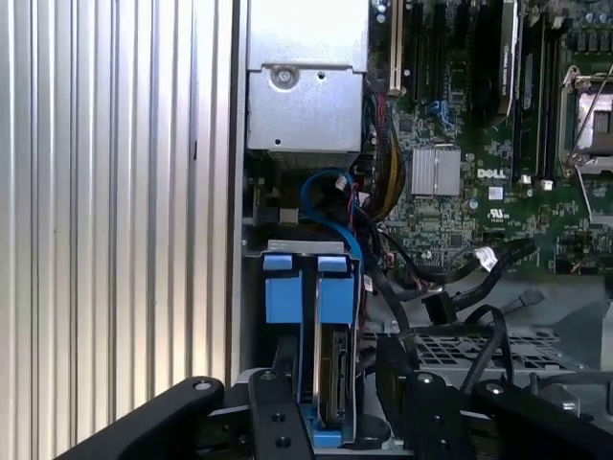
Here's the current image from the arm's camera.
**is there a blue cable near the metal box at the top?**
yes, a blue cable loops around just below the metal box.

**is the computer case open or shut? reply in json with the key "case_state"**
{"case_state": "open"}

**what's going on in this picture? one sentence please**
a black robot gripper is reaching down into an opened computer, around blue-ended drive caddies, with a green circuit board and loose cables to the right and a ridged metallic surface to the left.

**How far is the disk at <331, 350> from where the picture was taken?**
Approximately 227 millimetres

